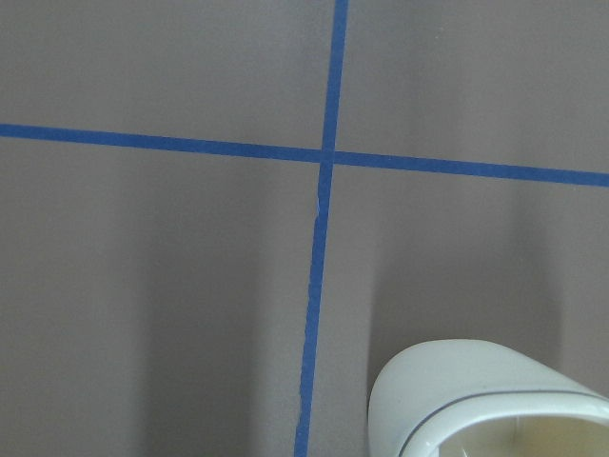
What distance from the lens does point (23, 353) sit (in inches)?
13.42

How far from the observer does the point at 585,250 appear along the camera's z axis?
13.08 inches

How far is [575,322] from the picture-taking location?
0.33 meters

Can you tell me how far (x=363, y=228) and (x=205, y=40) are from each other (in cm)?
18.8

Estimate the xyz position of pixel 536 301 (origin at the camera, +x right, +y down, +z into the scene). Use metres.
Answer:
(0.175, 0.056, 0.333)

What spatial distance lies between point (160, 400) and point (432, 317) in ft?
0.72

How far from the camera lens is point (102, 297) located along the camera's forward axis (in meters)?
0.34

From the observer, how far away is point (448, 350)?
293 mm

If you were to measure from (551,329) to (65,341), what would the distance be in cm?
37.3

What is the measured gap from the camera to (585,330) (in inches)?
13.09

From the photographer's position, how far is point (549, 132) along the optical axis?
0.33 meters

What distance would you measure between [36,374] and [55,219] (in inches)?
4.78

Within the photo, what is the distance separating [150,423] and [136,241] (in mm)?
141

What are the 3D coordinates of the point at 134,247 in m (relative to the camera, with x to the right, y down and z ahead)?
(-0.132, 0.015, 0.339)

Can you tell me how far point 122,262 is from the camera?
33.9 centimetres

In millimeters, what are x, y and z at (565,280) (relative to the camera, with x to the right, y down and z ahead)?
(197, 40, 333)

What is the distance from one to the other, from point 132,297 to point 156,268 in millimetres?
29

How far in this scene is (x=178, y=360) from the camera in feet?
1.11
